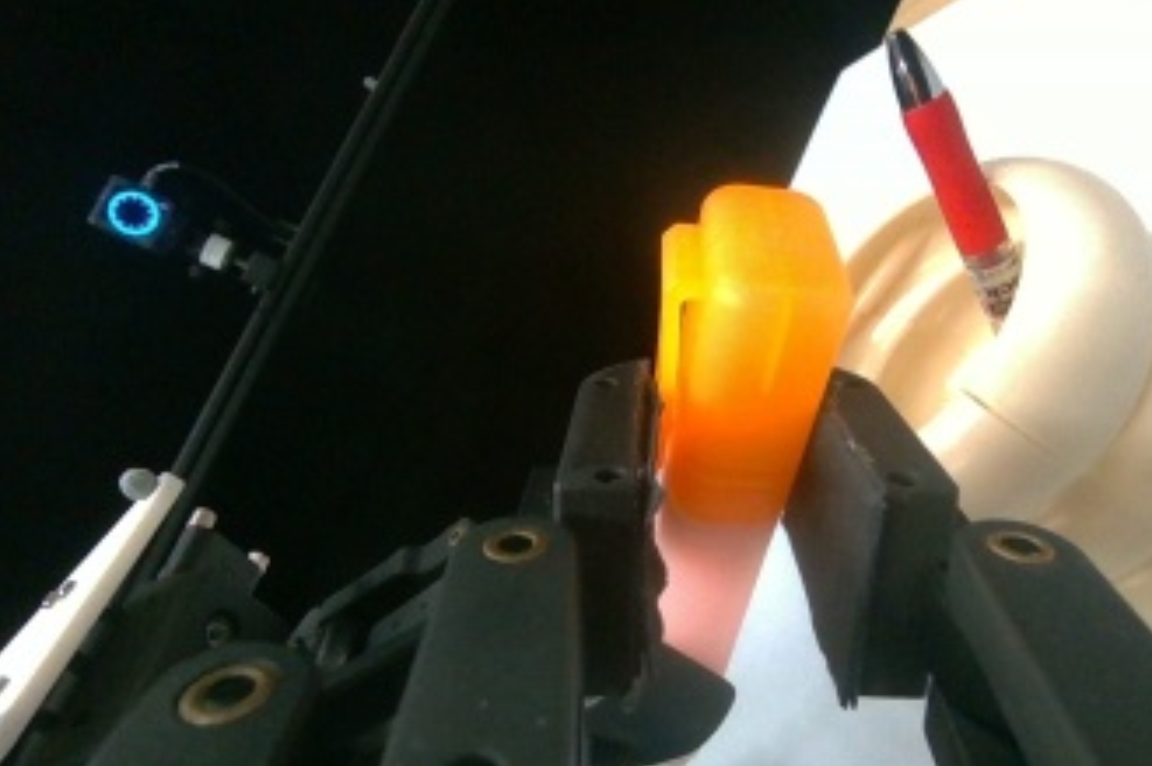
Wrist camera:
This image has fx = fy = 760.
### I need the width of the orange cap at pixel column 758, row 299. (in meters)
roughly 0.021 meters

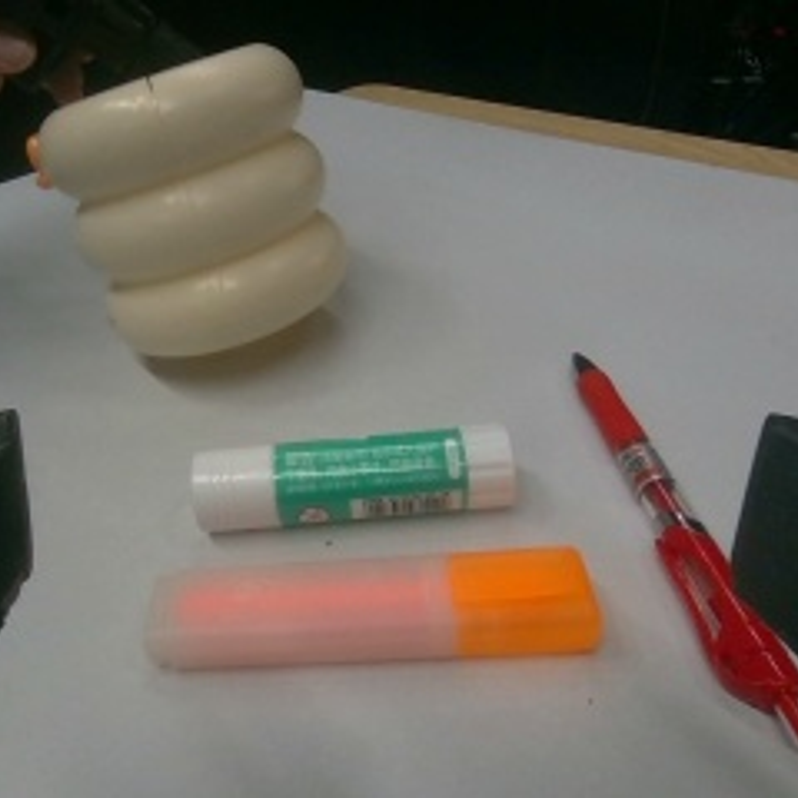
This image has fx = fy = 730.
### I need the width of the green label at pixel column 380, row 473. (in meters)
roughly 0.023 meters

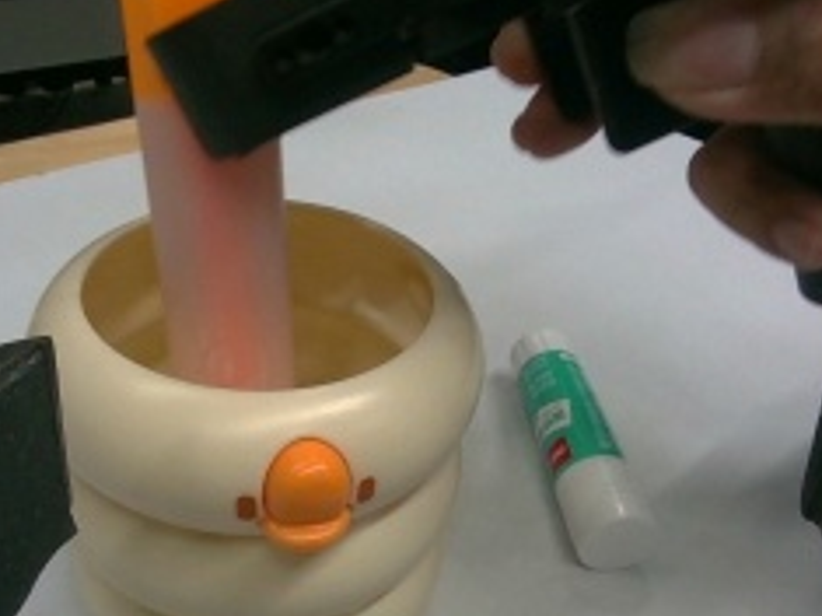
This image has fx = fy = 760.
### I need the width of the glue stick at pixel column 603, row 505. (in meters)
roughly 0.025 meters

